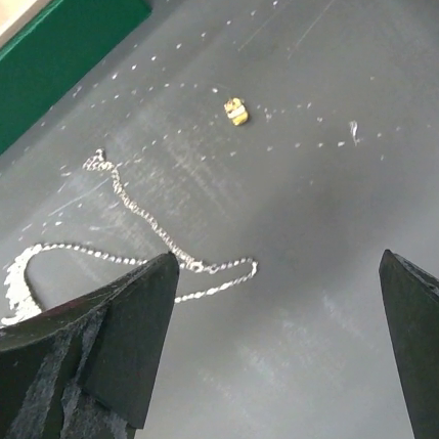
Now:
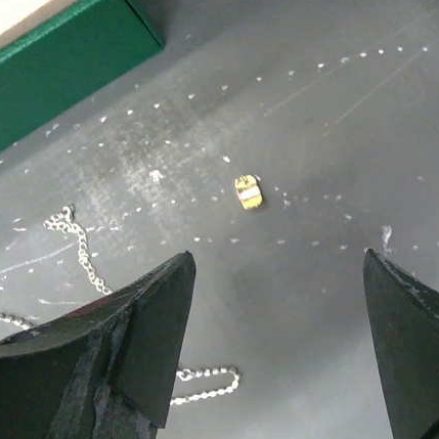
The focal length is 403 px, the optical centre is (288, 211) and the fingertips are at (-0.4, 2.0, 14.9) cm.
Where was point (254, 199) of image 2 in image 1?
[242, 116]
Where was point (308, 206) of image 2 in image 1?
[286, 116]
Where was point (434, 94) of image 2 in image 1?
[370, 8]
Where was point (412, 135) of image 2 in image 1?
[359, 44]
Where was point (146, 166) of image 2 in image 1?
[154, 107]
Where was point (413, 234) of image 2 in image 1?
[375, 124]
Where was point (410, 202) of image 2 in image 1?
[368, 98]
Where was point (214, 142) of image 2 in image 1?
[203, 79]
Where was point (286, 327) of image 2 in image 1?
[286, 217]
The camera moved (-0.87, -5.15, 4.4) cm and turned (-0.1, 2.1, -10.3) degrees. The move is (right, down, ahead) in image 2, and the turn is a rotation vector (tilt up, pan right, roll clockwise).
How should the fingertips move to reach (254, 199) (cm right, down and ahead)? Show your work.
Match in image 1: (242, 116)
Lens distortion: small
Without the rotation = (242, 116) rotated by (0.1, -2.1, 10.3) degrees = (245, 107)
Disparity in y = 107 − 199 = -92 px
Pixels from centre = 107 − 211 = -104 px
Depth = (focal length × move down − pixels from centre × move ahead) / disparity = (403 × (-5.15) − (-104) × 4.4) / (-92) = (-2075.45 − (-457.6)) / (-92) = -1617.85 / (-92) = 17.6 cm
Right of the camera = (x − centre x) × depth / focal length = (254 − 288) × 17.6 / 403 = -1.5 cm
Down from the camera = (y − centre y) × depth / focal length = (199 − 211) × 17.6 / 403 = -0.5 cm
Offset = (right, down, depth) − fingertips = (-1.5, -0.5, 17.6) − (-0.4, 2.0, 14.9) = (-1.1, -2.5, 2.7) cm
Between the fingers? no
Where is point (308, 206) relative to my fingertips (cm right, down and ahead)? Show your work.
Match in image 1: (286, 116)
Lens distortion: small
Without the rotation = (286, 116) rotated by (0.1, -2.1, 10.3) degrees = (288, 115)
Disparity in y = 115 − 206 = -91 px
Pixels from centre = 115 − 211 = -96 px
Depth = (focal length × move down − pixels from centre × move ahead) / disparity = (403 × (-5.15) − (-96) × 4.4) / (-91) = (-2075.45 − (-422.4)) / (-91) = -1653.05 / (-91) = 18.2 cm
Right of the camera = (x − centre x) × depth / focal length = (308 − 288) × 18.2 / 403 = 0.9 cm
Down from the camera = (y − centre y) × depth / focal length = (206 − 211) × 18.2 / 403 = -0.2 cm
Offset = (right, down, depth) − fingertips = (0.9, -0.2, 18.2) − (-0.4, 2.0, 14.9) = (1.3, -2.2, 3.3) cm
Between the fingers? no
